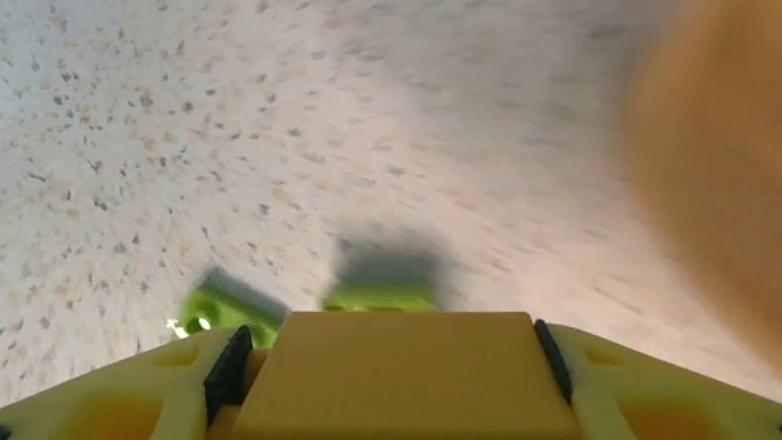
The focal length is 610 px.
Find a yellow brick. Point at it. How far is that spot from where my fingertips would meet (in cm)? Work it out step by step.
Where the fingertips would meet: pixel (389, 362), depth: about 9.3 cm
Yellow brick: pixel (407, 426), depth: about 6.6 cm
Ahead = object depth - fingertip depth = 6.6 - 9.3 = -2.7 cm
Right of the fingertips: about 0.2 cm
Down from the fingertips: about -0.3 cm
Straight-line distance = sqrt(ahead^2 + right^2 + down^2) = sqrt((-2.7)^2 + 0.2^2 + (-0.3)^2) = 2.7 cm
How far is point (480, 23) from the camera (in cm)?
18.8
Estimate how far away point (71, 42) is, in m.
0.200
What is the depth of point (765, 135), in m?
0.177
